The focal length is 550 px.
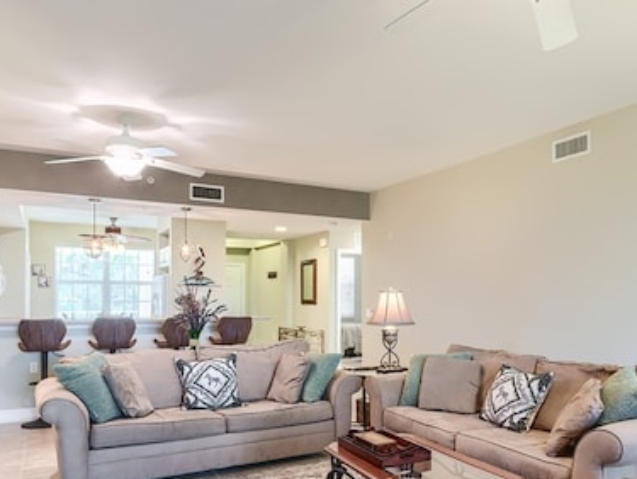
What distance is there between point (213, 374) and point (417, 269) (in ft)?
9.88

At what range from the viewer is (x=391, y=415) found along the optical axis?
3.92 m

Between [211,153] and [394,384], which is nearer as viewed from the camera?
[394,384]

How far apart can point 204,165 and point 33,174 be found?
161cm

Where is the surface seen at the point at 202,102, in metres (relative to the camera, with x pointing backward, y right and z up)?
(-4.22, -0.81, 0.97)

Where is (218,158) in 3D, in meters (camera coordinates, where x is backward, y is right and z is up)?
(-5.87, -1.00, 0.80)

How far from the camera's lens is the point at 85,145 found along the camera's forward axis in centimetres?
546

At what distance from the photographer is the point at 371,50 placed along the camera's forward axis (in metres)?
3.26

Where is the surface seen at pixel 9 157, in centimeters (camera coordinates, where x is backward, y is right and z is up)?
(-567, -291, 75)

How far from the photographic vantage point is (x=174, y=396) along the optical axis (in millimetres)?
4233

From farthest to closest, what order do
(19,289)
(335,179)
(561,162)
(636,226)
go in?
(19,289) → (335,179) → (561,162) → (636,226)

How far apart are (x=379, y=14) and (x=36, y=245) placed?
9244 mm

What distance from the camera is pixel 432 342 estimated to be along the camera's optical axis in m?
5.96

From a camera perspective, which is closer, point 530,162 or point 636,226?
point 636,226

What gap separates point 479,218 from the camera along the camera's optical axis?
5.46 metres

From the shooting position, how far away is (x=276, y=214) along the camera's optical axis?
707cm

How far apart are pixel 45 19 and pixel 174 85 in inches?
36.7

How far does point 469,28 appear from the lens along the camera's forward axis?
296 cm

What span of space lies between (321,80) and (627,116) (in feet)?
7.60

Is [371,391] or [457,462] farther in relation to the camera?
[371,391]

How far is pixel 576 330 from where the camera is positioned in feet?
14.1

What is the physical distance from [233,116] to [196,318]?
1.88 metres

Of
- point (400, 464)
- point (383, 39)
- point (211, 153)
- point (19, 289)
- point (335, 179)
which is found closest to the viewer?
point (400, 464)
